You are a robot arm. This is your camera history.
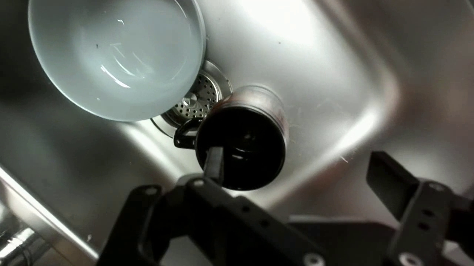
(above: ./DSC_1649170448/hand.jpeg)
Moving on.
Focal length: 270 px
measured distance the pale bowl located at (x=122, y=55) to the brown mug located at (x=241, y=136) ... 19.9 cm
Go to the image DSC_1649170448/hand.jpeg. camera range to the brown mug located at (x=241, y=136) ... 25.6 cm
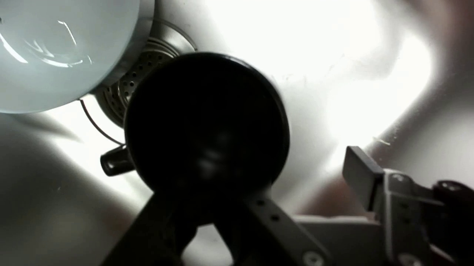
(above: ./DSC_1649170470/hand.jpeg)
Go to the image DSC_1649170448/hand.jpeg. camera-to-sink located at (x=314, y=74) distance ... 32.7 cm
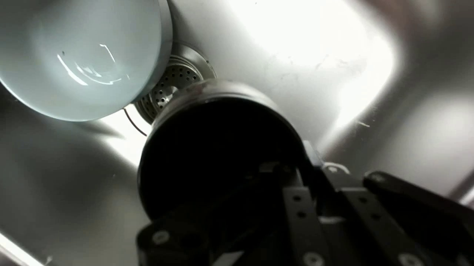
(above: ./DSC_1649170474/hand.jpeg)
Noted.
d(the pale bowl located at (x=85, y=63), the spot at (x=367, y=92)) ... 31.2 cm
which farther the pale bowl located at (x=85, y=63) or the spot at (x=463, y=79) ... The pale bowl located at (x=85, y=63)
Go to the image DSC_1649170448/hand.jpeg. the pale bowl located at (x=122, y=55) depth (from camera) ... 34.2 cm
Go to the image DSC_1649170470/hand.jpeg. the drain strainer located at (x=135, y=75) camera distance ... 24.1 cm
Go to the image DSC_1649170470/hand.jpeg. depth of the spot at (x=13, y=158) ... 22.3 cm
